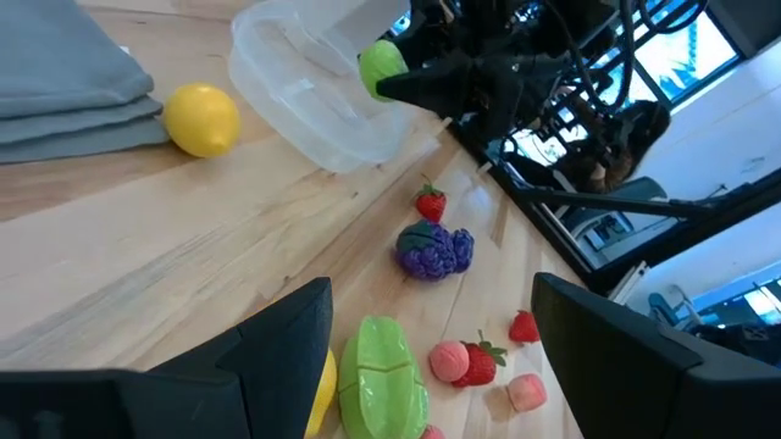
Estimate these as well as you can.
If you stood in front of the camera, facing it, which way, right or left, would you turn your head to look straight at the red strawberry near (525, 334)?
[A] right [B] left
[B]

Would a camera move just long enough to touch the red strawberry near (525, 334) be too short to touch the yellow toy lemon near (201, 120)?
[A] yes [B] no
[B]

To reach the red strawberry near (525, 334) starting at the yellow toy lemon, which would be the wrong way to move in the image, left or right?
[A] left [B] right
[A]

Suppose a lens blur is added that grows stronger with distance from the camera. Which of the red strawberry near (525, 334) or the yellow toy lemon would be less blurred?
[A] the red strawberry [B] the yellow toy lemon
[B]

